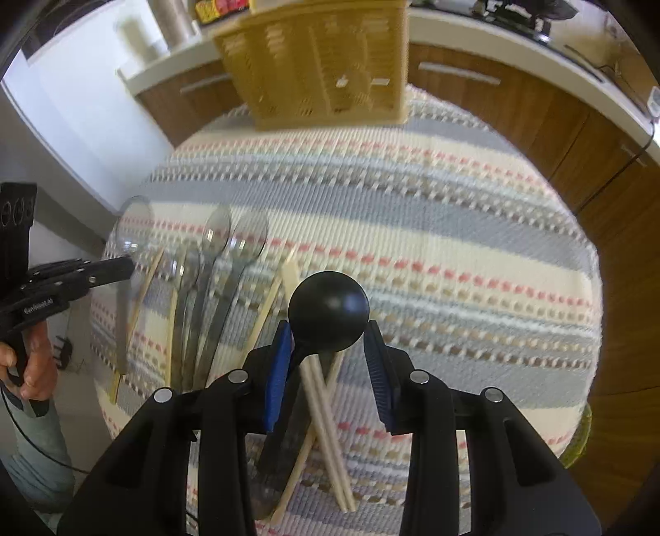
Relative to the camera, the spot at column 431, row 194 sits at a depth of 206 mm.
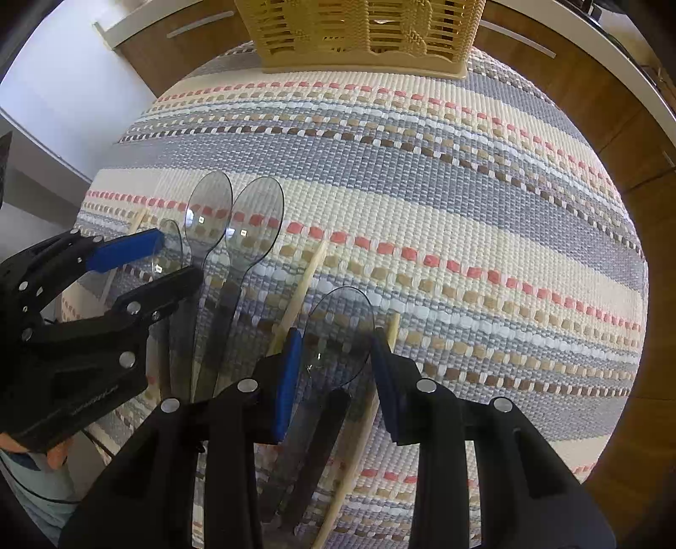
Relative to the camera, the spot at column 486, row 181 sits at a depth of 139 mm.
